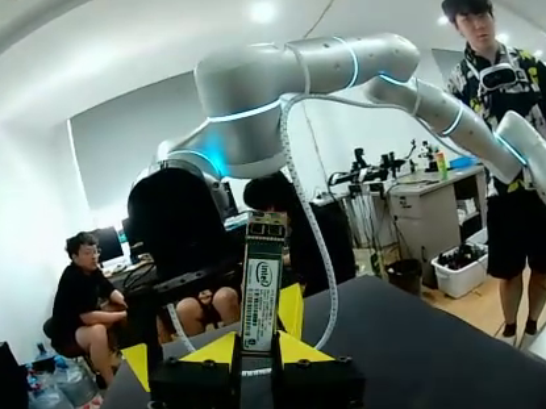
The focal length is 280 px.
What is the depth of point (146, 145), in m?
2.674
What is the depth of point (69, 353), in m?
1.394
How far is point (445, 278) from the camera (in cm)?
152.0
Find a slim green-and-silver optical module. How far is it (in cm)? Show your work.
Position in the image: (262, 283)
Opposite edges: (244, 283), (279, 285)
Span in pixels = sqrt((279 - 244)**2 + (285 - 283)**2) = 35 px
Actual span ~ 1.3 cm
Depth = focal length * actual span / span in pixels = 280 * 1.3 / 35 = 10.4 cm
